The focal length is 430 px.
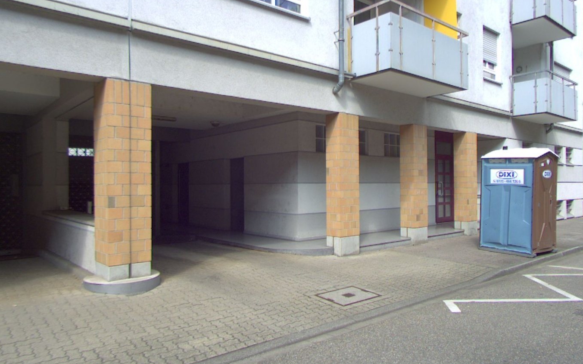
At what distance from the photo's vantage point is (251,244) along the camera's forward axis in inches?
356

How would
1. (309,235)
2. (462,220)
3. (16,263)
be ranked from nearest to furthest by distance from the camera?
(16,263) < (309,235) < (462,220)

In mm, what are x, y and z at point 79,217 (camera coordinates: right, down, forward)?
(-3482, 559, 6978)

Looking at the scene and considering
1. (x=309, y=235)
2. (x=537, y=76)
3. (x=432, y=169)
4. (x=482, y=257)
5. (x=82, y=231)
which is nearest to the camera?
(x=82, y=231)

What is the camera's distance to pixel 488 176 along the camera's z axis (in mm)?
9632

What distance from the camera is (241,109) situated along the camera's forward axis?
34.7 feet

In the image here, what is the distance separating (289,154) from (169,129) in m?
4.99

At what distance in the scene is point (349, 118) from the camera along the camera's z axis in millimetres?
8720

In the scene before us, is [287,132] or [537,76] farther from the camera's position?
[537,76]

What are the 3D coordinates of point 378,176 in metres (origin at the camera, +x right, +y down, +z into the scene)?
(2.30, -0.14, 11.41)

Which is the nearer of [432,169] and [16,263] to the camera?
[16,263]

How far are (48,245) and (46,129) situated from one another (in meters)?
2.40

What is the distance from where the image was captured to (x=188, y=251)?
8691 mm

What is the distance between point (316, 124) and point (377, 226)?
3225mm

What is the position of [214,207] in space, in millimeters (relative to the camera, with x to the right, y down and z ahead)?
(-2230, 703, 12379)

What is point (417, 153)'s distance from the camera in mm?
10304

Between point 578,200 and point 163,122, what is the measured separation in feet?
54.7

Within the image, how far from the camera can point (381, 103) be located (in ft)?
31.0

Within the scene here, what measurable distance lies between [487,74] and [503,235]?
18.7 ft

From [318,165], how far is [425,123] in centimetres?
285

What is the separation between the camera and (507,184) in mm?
9349

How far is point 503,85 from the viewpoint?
13.4m

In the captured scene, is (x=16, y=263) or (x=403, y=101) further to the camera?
(x=403, y=101)
